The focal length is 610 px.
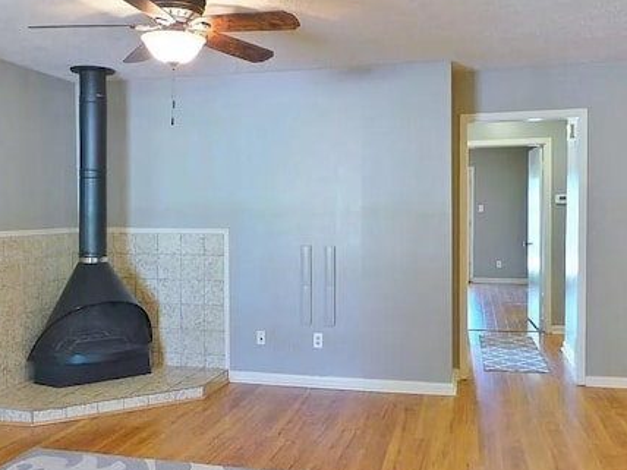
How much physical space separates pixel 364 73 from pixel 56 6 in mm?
2236

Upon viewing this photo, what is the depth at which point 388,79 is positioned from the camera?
14.7 feet

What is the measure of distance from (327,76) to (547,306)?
363 cm

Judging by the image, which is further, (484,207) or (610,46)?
(484,207)

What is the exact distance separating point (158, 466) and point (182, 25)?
221 centimetres

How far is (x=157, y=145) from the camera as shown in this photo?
4941 millimetres

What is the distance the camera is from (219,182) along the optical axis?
15.8ft

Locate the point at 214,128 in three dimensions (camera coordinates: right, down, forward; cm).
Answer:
(-79, -85, 482)

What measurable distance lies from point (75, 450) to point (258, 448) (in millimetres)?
1022

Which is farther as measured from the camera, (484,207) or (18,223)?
(484,207)

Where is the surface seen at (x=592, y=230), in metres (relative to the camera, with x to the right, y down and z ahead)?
(2.09, -0.03, 4.61)

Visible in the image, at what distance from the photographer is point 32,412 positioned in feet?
12.4

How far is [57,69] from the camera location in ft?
14.6

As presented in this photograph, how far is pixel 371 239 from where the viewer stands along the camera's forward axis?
456cm

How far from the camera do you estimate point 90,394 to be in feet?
13.5

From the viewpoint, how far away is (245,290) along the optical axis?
4.79 m

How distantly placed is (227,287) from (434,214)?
5.58ft

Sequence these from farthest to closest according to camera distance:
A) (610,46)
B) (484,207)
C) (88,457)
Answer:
(484,207)
(610,46)
(88,457)

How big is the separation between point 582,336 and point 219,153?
10.2ft

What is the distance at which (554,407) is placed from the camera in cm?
411

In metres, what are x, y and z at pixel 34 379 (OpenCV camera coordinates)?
(-2.05, 1.06, 4.43)

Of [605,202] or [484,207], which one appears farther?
[484,207]

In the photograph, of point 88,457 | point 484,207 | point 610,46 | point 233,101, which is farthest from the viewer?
point 484,207
